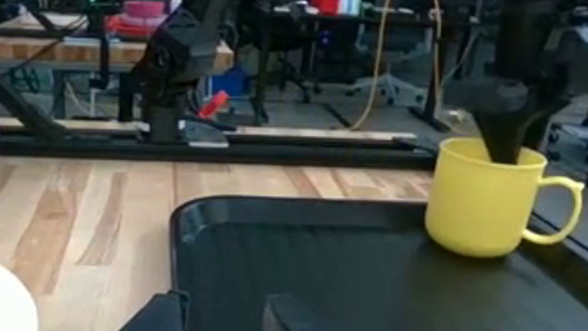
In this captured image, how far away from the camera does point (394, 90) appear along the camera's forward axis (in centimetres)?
418.0

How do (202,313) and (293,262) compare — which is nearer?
(202,313)

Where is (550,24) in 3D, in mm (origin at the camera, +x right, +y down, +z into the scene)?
(195, -107, 517)

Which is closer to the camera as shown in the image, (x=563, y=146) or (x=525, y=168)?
(x=525, y=168)

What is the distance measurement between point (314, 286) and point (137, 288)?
0.456 ft

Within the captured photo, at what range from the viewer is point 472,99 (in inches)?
20.81

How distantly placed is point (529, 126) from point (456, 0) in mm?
3830

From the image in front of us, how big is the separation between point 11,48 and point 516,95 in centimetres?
105.4

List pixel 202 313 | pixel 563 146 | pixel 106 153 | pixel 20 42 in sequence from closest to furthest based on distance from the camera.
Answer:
pixel 202 313
pixel 106 153
pixel 20 42
pixel 563 146

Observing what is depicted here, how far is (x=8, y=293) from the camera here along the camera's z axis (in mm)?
349

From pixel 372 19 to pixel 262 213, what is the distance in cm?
344.4

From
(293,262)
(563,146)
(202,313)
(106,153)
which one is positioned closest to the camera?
(202,313)

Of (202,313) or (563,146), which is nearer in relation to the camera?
(202,313)

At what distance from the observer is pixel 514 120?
54.1 centimetres

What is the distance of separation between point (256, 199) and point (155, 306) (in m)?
0.49

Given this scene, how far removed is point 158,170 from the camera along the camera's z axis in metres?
0.70

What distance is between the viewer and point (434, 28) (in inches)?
153.07

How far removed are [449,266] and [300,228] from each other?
0.444ft

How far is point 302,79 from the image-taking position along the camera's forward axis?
4122 mm

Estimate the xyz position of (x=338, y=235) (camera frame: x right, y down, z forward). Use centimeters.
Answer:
(4.0, 6.7, 57.2)

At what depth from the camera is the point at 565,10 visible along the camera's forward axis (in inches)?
20.37

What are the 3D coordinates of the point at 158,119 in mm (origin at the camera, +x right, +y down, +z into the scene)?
(-169, -58, 730)

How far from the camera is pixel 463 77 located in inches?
21.19
